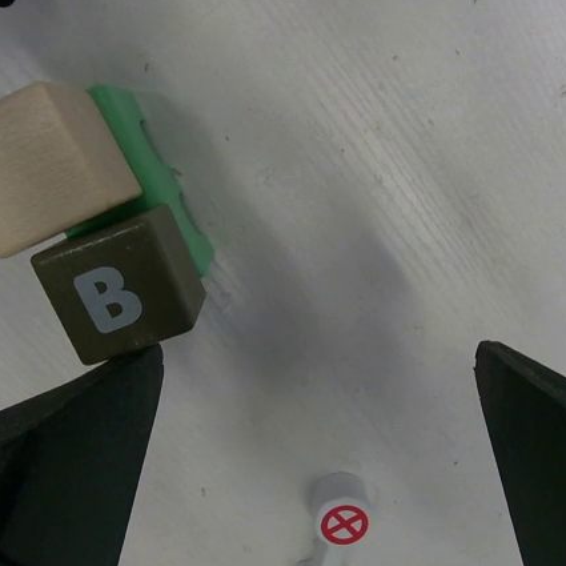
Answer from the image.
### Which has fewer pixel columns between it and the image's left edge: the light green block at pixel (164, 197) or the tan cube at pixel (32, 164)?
the tan cube

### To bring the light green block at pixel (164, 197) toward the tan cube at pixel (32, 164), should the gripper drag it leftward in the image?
yes

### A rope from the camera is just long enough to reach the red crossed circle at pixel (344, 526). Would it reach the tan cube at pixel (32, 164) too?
yes

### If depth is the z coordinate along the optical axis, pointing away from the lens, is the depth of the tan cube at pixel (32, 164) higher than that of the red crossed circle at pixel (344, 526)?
no

